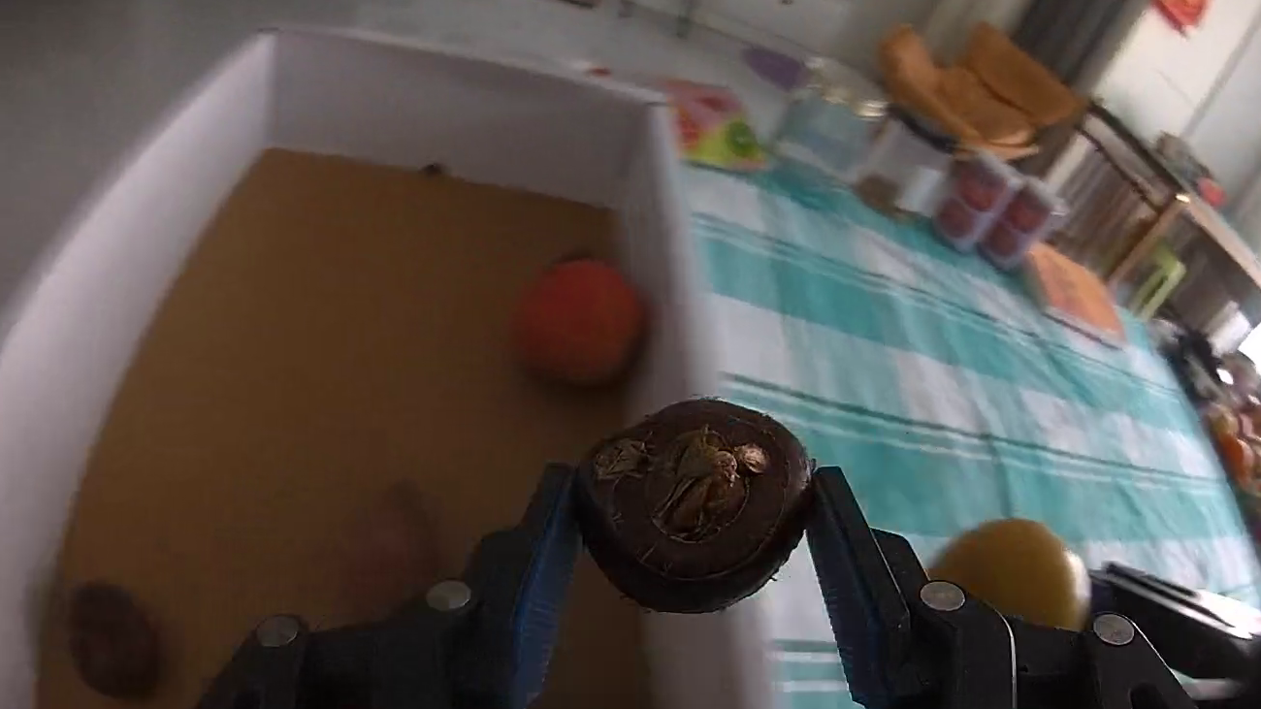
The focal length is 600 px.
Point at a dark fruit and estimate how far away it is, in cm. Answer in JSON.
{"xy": [689, 499], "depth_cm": 10.6}
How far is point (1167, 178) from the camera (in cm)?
166.2
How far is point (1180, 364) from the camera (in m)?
0.892
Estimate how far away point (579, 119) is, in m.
0.401
